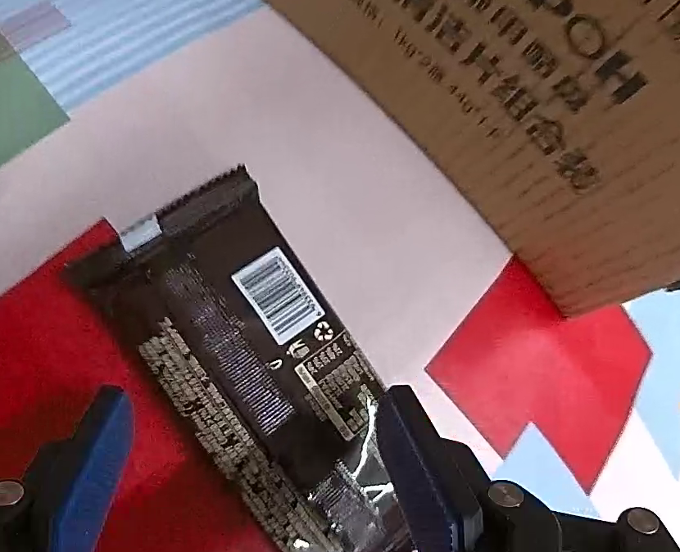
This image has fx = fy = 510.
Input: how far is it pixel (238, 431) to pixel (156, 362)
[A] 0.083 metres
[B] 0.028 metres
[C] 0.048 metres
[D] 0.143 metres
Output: B
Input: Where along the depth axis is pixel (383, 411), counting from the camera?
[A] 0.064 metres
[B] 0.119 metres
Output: B
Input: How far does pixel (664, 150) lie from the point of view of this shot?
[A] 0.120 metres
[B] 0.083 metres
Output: A
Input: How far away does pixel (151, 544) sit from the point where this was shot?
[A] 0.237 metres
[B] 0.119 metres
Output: B
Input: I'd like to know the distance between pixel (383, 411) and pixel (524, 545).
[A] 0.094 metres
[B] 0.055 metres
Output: B
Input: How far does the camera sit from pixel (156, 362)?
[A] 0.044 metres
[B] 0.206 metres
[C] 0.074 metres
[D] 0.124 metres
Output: D
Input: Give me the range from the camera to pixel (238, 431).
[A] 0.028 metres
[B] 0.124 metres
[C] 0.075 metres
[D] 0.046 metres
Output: B
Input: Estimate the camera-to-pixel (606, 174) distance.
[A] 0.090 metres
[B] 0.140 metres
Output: B
